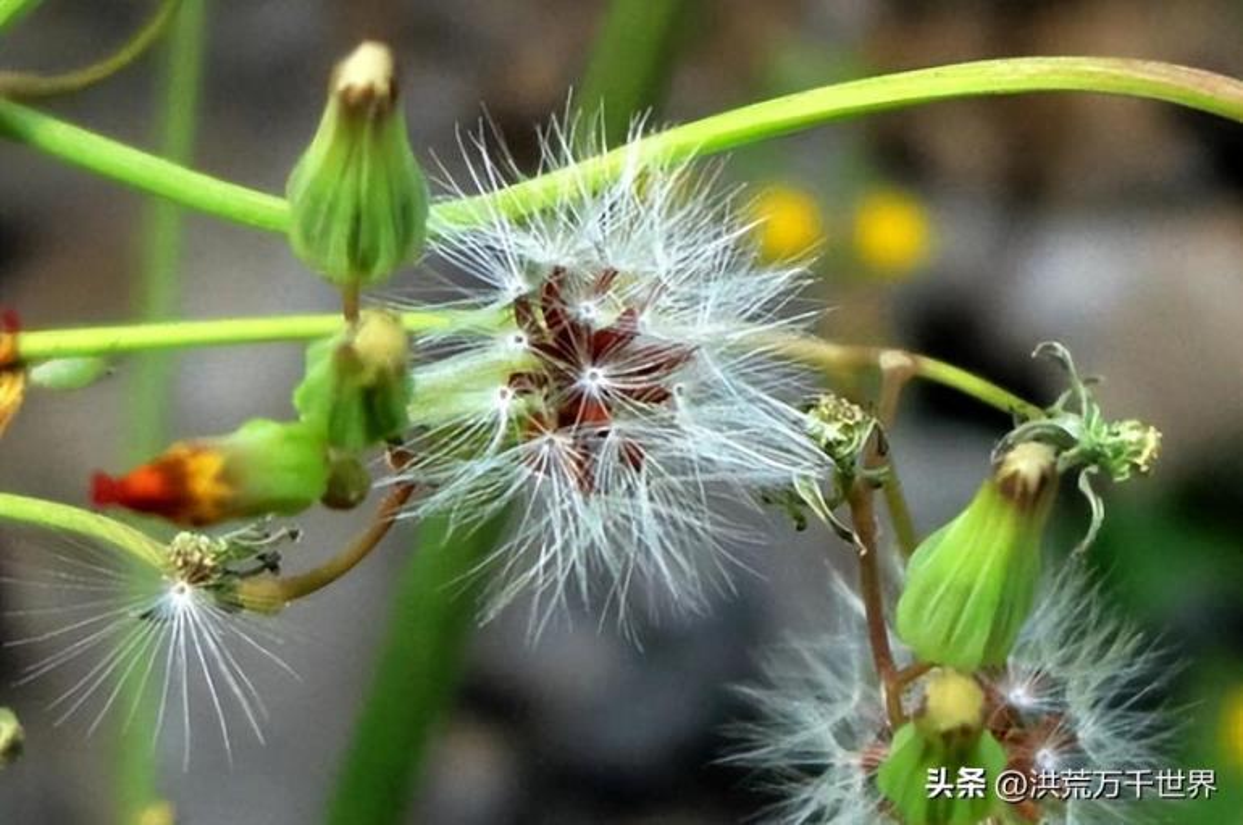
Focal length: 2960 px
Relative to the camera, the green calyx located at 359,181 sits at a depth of eight centimetres.
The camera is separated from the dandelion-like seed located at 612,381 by nine centimetres.
